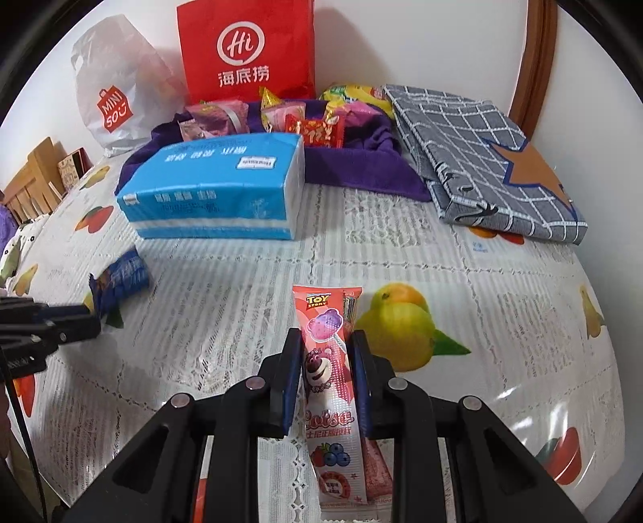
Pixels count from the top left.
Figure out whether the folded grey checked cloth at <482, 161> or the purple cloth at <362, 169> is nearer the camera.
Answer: Of the folded grey checked cloth at <482, 161> and the purple cloth at <362, 169>, the one nearer the lens is the purple cloth.
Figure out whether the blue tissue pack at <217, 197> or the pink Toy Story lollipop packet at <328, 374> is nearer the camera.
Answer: Of the blue tissue pack at <217, 197> and the pink Toy Story lollipop packet at <328, 374>, the one nearer the lens is the pink Toy Story lollipop packet.
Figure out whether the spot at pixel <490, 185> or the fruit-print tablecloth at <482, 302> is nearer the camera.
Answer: Of the spot at pixel <490, 185> and the fruit-print tablecloth at <482, 302>, the one nearer the lens is the fruit-print tablecloth at <482, 302>.
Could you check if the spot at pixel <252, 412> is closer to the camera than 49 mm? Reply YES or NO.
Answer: NO
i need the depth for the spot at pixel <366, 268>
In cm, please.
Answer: Looking through the camera, the spot at pixel <366, 268> is about 17.5 cm away.
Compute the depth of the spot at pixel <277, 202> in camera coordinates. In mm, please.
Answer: The camera sees the spot at pixel <277, 202> at a depth of 154 mm.
